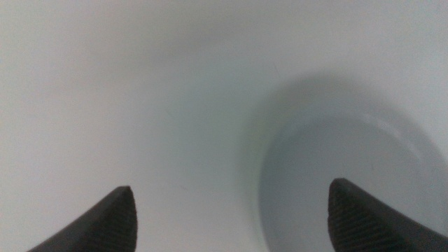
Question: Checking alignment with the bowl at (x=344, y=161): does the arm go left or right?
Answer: Should be right.

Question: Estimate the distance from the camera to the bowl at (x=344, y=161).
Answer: Somewhere near 0.309 metres.

